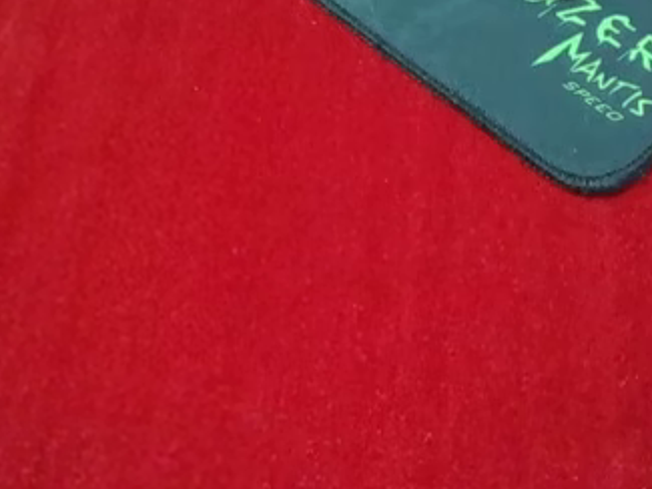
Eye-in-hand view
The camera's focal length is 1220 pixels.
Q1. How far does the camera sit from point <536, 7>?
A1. 431 millimetres

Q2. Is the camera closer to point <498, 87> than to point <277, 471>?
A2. no

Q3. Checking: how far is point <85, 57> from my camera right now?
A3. 437 millimetres

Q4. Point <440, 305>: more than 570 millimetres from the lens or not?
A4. no

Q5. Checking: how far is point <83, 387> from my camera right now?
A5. 375 millimetres

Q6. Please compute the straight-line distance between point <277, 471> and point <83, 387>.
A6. 66 millimetres

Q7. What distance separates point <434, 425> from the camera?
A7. 362 millimetres

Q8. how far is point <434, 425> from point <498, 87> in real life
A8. 123 millimetres

